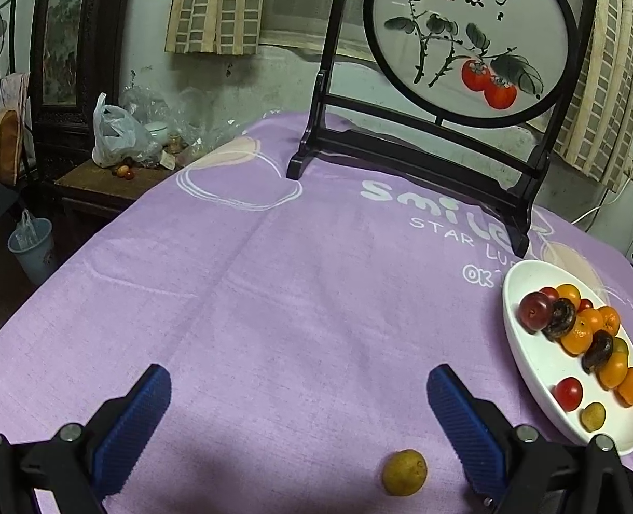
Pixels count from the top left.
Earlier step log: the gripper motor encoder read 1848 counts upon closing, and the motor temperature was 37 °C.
State how much farther from the camera the round painted screen at (468, 35) is than pixel (79, 390). In cm, please.
=> approximately 16.1 cm
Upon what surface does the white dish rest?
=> The white dish rests on a surface covered with a purple cloth.
Is pixel (521, 318) nearer to the point the photo was taken from than pixel (451, 92)? (Y/N)
=> Y
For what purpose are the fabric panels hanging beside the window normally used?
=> Covering the window and blocking light
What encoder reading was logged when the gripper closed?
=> 1848 counts
How far away from the viewer does pixel (68, 68) sit, in cm?
=> approximately 84.7 cm
is the small yellow-brown fruit at (403, 471) behind pixel (136, 453) depth-wise
(Y/N)
=> Y
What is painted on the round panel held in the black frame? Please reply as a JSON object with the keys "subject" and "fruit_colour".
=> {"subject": "leafy branch with fruit", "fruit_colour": "red"}
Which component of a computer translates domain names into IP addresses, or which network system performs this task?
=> The Domain Name System (DNS)
